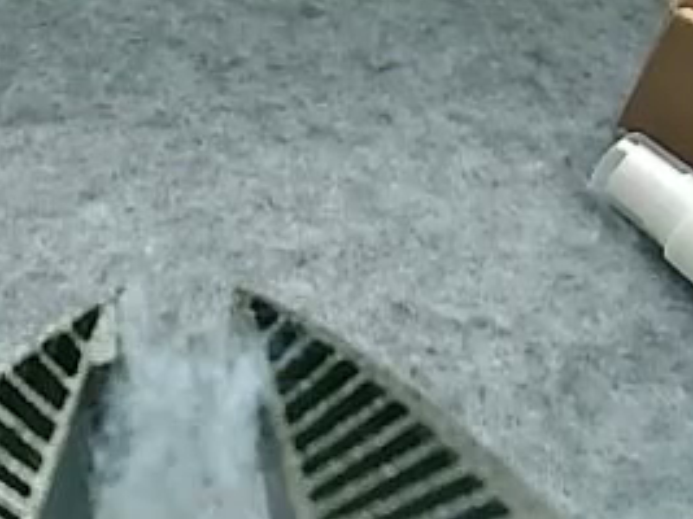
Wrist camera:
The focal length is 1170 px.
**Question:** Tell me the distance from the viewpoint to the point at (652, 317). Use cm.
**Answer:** Approximately 29.5 centimetres.

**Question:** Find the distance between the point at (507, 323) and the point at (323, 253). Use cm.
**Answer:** It's about 4.5 centimetres.

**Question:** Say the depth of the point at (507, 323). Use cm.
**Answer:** It's 28.4 centimetres away.

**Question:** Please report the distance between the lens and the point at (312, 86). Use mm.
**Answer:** About 326 millimetres from the camera.

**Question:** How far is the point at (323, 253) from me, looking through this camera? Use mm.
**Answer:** It's roughly 284 millimetres from the lens.

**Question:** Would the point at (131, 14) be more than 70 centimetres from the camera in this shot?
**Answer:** no

